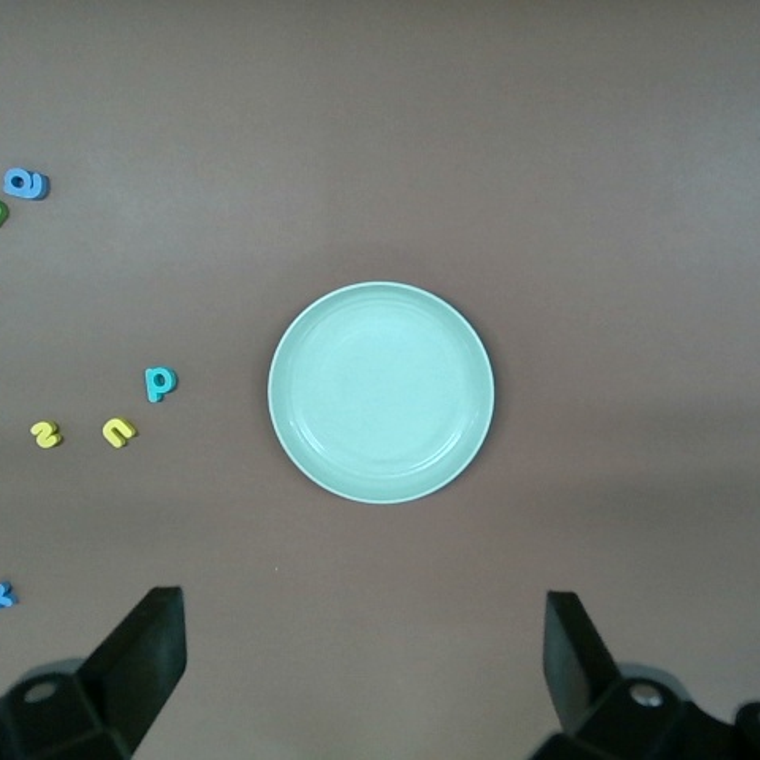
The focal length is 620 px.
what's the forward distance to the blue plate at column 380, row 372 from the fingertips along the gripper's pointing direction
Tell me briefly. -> It's 39.7 cm.
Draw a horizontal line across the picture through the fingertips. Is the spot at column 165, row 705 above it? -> No.
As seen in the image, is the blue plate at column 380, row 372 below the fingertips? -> No.
